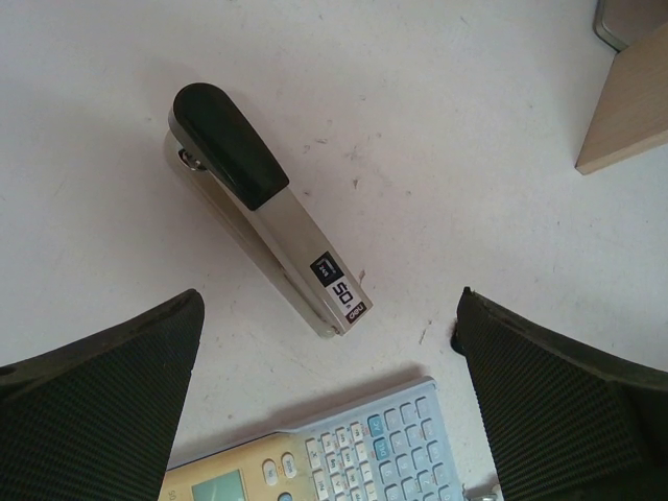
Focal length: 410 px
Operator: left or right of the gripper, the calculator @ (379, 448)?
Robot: Right.
